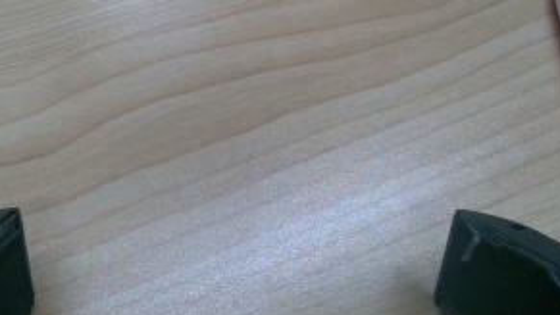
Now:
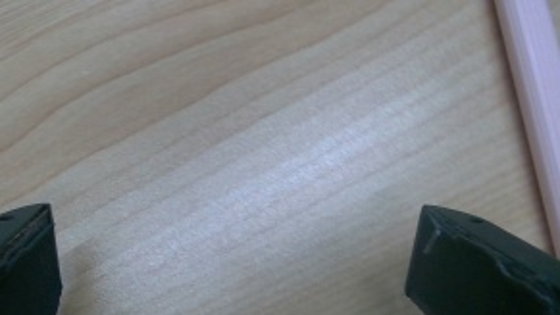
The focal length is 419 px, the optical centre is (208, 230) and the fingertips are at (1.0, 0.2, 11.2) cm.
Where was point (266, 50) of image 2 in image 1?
[330, 86]
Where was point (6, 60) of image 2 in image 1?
[63, 67]
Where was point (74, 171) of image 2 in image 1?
[117, 185]
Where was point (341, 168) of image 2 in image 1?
[405, 214]
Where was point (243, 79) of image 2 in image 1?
[305, 112]
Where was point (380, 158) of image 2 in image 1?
[448, 208]
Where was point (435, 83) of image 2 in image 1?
[509, 137]
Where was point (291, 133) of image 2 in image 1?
[353, 171]
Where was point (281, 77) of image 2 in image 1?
[346, 114]
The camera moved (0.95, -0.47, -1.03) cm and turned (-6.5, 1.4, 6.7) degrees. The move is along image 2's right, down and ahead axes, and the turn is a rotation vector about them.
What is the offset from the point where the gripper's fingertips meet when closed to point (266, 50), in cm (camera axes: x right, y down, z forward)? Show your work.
Same point in image 1: (330, 86)
Lens distortion: small
Without the rotation = (330, 86) rotated by (6.5, -1.4, -6.7) degrees = (304, 18)
Parallax in x = 304 - 266 = 38 px
Pixels from centre = 304 - 208 = 96 px
Depth = (focal length * move right - pixels from centre * move ahead) / parallax = (419 * 0.95 - 96 * (-1.03)) / 38 = (398.05 - (-98.88)) / 38 = 496.93 / 38 = 13.1 cm
Right of the camera = (x - centre x) * depth / focal length = (266 - 208) * 13.1 / 419 = 1.8 cm
Down from the camera = (y - centre y) * depth / focal length = (50 - 230) * 13.1 / 419 = -5.6 cm
Offset = (right, down, depth) - fingertips = (1.8, -5.6, 13.1) - (1.0, 0.2, 11.2) = (0.8, -5.8, 1.9) cm
Is that point where the fingertips would close? no
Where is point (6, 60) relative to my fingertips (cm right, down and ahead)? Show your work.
Same point in image 1: (63, 67)
Lens distortion: small
Without the rotation = (63, 67) rotated by (6.5, -1.4, -6.7) degrees = (22, 28)
Parallax in y = 28 - 60 = -32 px
Pixels from centre = 28 - 230 = -202 px
Depth = (focal length * move down - pixels from centre * move ahead) / parallax = (419 * (-0.47) - (-202) * (-1.03)) / (-32) = (-196.93 - 208.06) / (-32) = -404.99 / (-32) = 12.7 cm
Right of the camera = (x - centre x) * depth / focal length = (6 - 208) * 12.7 / 419 = -6.1 cm
Down from the camera = (y - centre y) * depth / focal length = (60 - 230) * 12.7 / 419 = -5.2 cm
Offset = (right, down, depth) - fingertips = (-6.1, -5.2, 12.7) - (1.0, 0.2, 11.2) = (-7.1, -5.4, 1.5) cm
Is that point where the fingertips would close? no
